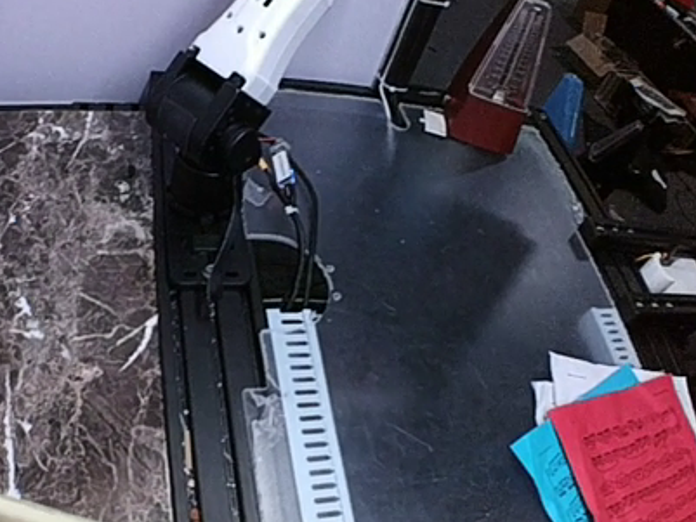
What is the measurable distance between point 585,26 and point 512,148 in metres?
3.026

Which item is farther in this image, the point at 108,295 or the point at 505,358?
the point at 505,358

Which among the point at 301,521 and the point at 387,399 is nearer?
the point at 301,521

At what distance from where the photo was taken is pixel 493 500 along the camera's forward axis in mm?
446

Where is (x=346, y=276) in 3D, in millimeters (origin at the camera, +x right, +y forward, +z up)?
(-2, 540, -14)

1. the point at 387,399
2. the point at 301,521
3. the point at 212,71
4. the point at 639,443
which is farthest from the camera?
the point at 639,443

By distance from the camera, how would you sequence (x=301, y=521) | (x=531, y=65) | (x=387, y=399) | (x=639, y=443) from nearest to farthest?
1. (x=301, y=521)
2. (x=387, y=399)
3. (x=639, y=443)
4. (x=531, y=65)

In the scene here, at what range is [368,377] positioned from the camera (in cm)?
48.0

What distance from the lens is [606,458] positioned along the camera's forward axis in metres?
0.502

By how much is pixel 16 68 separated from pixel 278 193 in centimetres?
35.5

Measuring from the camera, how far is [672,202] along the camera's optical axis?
259.2 centimetres

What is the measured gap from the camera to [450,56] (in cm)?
70.5

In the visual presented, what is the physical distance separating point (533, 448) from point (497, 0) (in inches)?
19.22

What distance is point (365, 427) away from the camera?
1.479 ft

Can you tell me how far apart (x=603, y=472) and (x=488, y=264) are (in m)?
0.239

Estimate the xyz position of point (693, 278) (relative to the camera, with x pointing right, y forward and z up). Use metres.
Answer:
(0.483, 0.739, -0.012)

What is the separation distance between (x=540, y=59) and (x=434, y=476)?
1.650 feet

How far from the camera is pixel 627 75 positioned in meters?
2.881

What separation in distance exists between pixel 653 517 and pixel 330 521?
323 mm

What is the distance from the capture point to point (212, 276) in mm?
486

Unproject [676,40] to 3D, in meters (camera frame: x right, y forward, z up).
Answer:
(1.853, 2.865, 1.249)

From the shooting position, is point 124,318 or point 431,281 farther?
point 431,281

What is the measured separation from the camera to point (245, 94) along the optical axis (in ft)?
1.380
